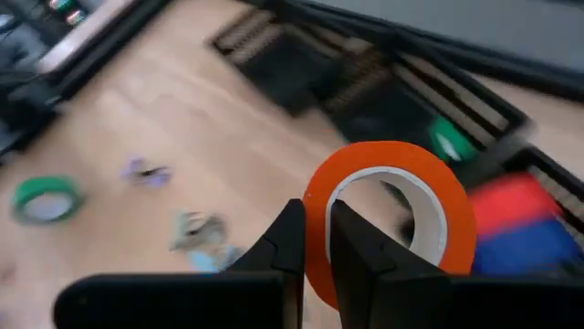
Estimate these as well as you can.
What distance separates the surface at 529,245 from the camera (centimeters)?
17.6 centimeters
Verify: the orange tape roll at 391,217 has smaller depth from the camera than the surface at 78,146. (yes/no)
Yes
Is the distance from the camera to the surface at 397,19 smaller than the distance from the camera to the surface at 317,80? (yes/no)
No
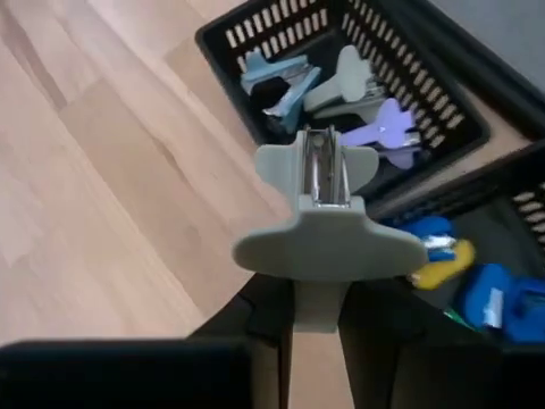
What distance separates the surface at 33,247 from the camera (centimeters)?
27.8 centimeters
Verify: the tape at 488,289 has smaller depth from the camera than the surface at 178,213. (yes/no)
Yes
Is the distance from the camera to the grey staple remover at 317,216 smaller than the distance from the camera to the surface at 60,326? (yes/no)
Yes
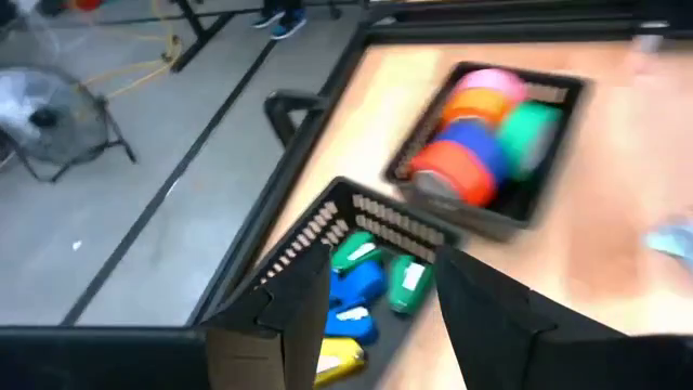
What distance separates the surface at 4,301 from the camera (centimeters)?
149.3 centimeters
Verify: the surface at 423,358 has smaller depth from the camera than the surface at 178,256. (yes/no)
Yes
Is the distance from the camera to the surface at 15,170 smaller than the distance from the camera to the surface at 639,332? (yes/no)
No
